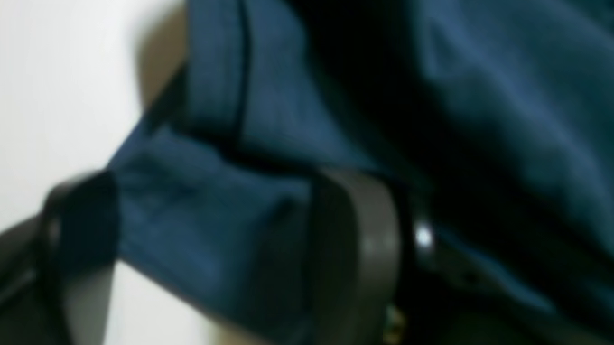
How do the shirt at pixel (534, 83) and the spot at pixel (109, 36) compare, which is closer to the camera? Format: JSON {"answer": "spot at pixel (109, 36)"}
